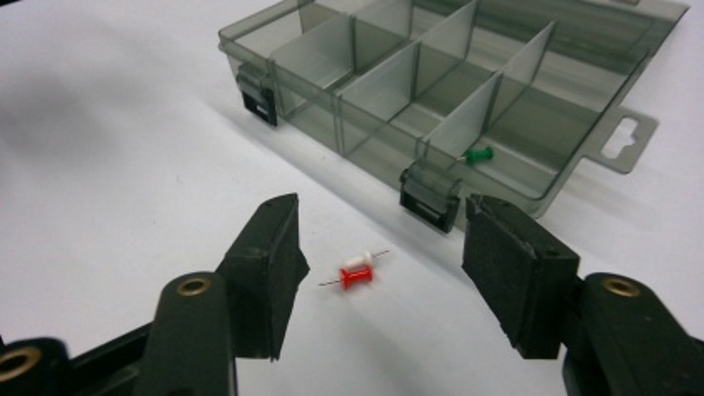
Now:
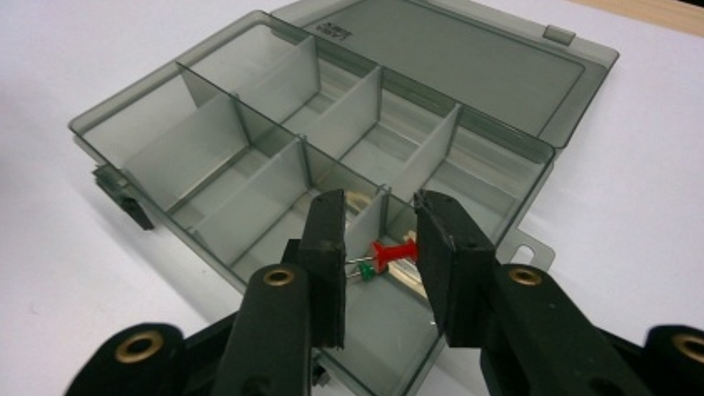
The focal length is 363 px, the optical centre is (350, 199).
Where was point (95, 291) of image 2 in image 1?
[230, 170]
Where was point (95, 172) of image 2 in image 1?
[241, 67]
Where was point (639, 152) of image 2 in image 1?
out of view
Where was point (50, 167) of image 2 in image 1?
[180, 87]
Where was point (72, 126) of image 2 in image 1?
[224, 34]
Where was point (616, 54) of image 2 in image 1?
[684, 8]
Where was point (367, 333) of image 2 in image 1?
hidden
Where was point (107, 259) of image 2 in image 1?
[237, 149]
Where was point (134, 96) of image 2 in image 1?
[265, 19]
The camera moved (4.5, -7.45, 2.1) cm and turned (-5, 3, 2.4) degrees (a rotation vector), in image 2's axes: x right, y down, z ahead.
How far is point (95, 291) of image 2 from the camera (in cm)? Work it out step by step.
Match in image 1: (230, 170)
Lens distortion: small
Without the rotation = (230, 170) rotated by (5, -3, -2.4) degrees = (205, 143)
Parallax in y = 143 − 291 = -148 px
Pixels from centre = 143 − 199 = -56 px
Depth = (focal length × move down − pixels from centre × move ahead) / parallax = (363 × (-7.45) − (-56) × 2.1) / (-148) = (-2704.35 − (-117.6)) / (-148) = -2586.75 / (-148) = 17.5 cm
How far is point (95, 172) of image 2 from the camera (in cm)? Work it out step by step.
Match in image 1: (241, 67)
Lens distortion: small
Without the rotation = (241, 67) rotated by (5, -3, -2.4) degrees = (209, 32)
Parallax in y = 32 − 172 = -140 px
Pixels from centre = 32 − 199 = -167 px
Depth = (focal length × move down − pixels from centre × move ahead) / parallax = (363 × (-7.45) − (-167) × 2.1) / (-140) = (-2704.35 − (-350.7)) / (-140) = -2353.65 / (-140) = 16.8 cm
